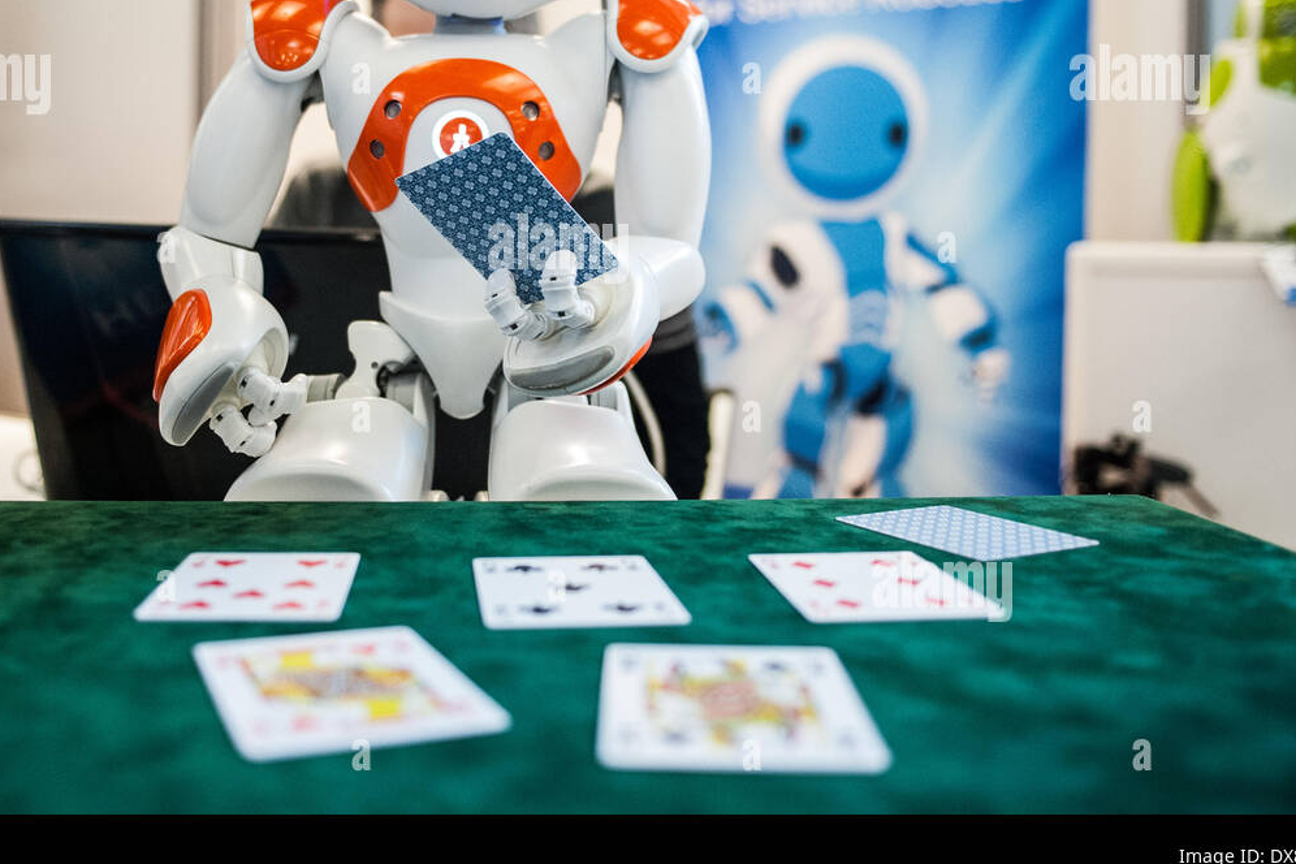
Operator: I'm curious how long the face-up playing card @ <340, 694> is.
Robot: That's around 0.10 meters.
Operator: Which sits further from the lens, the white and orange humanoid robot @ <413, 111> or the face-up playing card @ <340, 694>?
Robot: The white and orange humanoid robot lies farther out.
